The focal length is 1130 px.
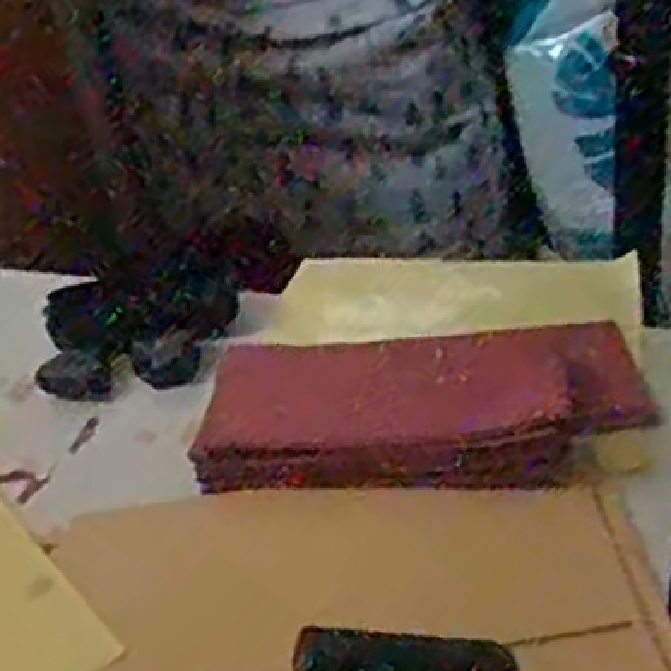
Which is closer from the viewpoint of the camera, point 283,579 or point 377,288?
point 283,579

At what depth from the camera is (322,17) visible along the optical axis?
134.3cm

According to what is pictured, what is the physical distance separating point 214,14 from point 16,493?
945mm

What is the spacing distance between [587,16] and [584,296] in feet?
2.319

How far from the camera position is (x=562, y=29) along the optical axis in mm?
1313

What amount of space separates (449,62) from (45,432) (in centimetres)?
85.3

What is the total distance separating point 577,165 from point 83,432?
0.937m

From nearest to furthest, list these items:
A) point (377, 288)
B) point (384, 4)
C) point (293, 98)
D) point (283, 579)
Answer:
point (283, 579) → point (377, 288) → point (384, 4) → point (293, 98)

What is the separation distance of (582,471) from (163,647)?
21.3 centimetres

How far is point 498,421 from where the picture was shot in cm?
55.3

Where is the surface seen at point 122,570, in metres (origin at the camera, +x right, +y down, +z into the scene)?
(-0.096, 0.106, 0.513)

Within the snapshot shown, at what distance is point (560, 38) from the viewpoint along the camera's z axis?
4.347 feet

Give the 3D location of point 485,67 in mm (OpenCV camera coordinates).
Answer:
(173, -307, 1311)

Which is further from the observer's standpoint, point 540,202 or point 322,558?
point 540,202

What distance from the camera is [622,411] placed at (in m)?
0.552

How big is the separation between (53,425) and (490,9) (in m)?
0.893

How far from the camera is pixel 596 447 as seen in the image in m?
0.542

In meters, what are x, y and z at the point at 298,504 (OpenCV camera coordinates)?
(-0.018, 0.081, 0.542)

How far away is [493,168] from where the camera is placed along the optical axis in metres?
1.420

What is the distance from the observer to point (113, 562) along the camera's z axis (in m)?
0.517

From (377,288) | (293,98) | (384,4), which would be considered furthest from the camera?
(293,98)

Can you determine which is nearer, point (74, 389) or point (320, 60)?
point (74, 389)

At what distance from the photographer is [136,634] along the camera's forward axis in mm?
480
